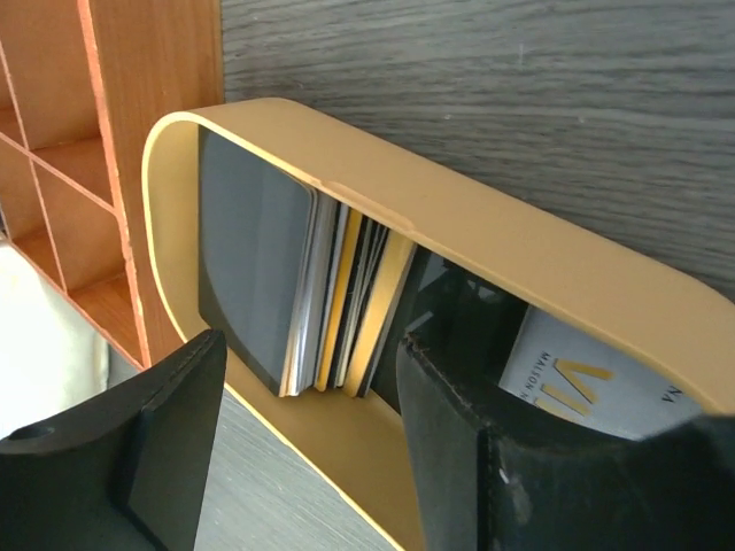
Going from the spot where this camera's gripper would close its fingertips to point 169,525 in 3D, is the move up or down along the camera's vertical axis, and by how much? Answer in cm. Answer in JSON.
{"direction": "down", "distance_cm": 2.8}

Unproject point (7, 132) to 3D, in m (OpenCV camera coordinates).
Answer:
(-0.183, -0.073, 0.234)

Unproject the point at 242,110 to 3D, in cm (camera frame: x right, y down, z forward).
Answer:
(-3.6, -4.8, 14.2)

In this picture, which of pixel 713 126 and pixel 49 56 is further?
pixel 49 56

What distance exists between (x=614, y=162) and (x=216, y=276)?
0.13m

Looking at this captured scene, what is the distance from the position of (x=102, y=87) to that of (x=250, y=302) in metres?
0.08

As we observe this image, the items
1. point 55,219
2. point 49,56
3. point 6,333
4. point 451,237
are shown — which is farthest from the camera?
point 6,333

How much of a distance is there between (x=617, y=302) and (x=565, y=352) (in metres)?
0.03

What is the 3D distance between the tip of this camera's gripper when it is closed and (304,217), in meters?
0.04

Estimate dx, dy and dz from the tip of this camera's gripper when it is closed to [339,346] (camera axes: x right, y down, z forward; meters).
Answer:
(0.008, 0.004, 0.020)

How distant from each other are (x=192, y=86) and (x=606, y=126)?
0.14 meters

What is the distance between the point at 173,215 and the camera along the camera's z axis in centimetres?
16.9

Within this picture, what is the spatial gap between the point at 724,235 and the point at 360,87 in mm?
98

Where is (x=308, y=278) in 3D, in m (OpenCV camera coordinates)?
(-0.018, 0.001, 0.147)

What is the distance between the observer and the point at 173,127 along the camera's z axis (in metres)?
0.15

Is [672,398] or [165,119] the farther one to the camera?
[165,119]

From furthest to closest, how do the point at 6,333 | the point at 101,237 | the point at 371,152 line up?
the point at 6,333 → the point at 101,237 → the point at 371,152

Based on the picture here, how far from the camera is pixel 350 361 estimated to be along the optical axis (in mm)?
173

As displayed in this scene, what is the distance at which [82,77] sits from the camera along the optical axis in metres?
0.22

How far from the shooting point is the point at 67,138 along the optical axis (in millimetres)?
227

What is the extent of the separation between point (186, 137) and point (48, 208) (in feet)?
0.43

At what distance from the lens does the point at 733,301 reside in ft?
0.36

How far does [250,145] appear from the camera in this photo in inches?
4.80

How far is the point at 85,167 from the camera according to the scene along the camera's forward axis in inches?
8.14

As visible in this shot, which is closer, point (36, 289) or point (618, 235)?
point (618, 235)

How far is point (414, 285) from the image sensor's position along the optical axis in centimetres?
14.9

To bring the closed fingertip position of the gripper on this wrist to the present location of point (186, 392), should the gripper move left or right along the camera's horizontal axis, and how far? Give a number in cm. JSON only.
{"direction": "left", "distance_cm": 2.1}
